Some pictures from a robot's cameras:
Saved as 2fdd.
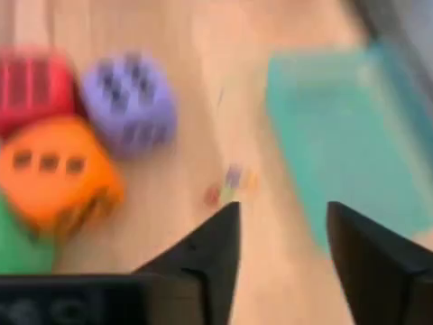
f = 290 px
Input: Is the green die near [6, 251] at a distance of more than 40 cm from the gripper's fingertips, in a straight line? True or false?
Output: False.
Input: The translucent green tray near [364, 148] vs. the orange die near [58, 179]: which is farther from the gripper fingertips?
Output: The translucent green tray.
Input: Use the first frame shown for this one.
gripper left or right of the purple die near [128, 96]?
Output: Right.
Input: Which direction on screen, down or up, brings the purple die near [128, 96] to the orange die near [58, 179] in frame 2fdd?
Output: Down.
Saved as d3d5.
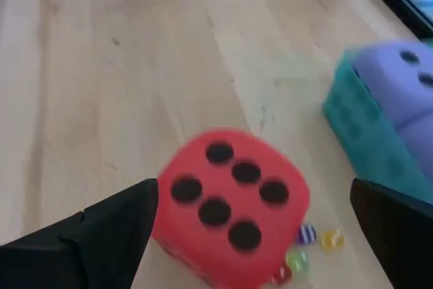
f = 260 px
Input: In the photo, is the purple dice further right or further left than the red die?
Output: Right.
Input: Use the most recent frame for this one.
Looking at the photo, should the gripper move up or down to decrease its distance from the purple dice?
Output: Up.
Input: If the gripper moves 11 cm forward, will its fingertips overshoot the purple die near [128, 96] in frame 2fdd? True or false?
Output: False.
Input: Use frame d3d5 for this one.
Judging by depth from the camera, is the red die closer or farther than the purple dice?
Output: Closer.
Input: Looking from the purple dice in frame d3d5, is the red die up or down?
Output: Down.
